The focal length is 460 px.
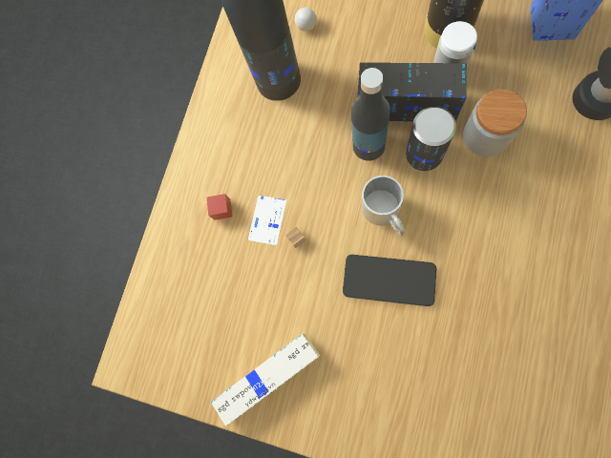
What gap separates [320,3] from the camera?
92.4cm

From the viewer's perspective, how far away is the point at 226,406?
0.734 meters

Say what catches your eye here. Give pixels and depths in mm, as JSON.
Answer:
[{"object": "box", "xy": [264, 379], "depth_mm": 737}, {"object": "phone", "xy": [389, 280], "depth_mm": 778}, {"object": "jar", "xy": [456, 44], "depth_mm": 756}, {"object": "can", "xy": [430, 137], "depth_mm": 706}]

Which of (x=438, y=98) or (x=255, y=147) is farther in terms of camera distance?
(x=255, y=147)

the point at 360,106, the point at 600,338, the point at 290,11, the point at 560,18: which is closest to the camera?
the point at 360,106

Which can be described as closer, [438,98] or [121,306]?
[438,98]

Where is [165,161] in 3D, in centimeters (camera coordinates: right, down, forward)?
(-57.3, -27.6, 187.8)

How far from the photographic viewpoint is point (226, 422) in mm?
729

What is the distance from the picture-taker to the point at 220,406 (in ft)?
2.412

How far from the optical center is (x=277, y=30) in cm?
70.2

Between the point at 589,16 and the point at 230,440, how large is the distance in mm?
1569

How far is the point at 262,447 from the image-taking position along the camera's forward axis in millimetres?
1591

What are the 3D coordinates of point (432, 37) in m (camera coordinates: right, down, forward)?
(0.237, -0.356, 0.853)

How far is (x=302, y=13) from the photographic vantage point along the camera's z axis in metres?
0.875

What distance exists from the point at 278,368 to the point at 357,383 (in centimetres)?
13.4

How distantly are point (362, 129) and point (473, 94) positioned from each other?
0.269 m

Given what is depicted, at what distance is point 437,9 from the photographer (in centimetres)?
78.3

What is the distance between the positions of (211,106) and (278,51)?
216 millimetres
